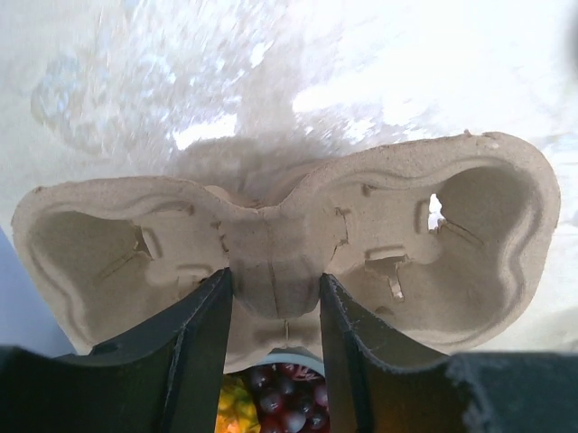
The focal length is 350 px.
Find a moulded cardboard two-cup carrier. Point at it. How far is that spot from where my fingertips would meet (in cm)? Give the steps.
Where the fingertips would meet: pixel (275, 277), depth ≈ 14.8 cm
Moulded cardboard two-cup carrier: pixel (113, 250), depth ≈ 17.0 cm
Ahead = object depth − fingertip depth = 17.0 − 14.8 = 2.2 cm
Right of the fingertips ≈ -8.0 cm
Down from the fingertips ≈ -0.9 cm
Total distance = √(ahead² + right² + down²) = √(2.2² + (-8.0)² + (-0.9)²) = 8.3 cm
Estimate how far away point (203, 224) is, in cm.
16.0
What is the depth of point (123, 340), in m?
0.076
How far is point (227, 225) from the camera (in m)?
0.135
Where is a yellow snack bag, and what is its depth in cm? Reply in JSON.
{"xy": [237, 410], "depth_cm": 27.7}
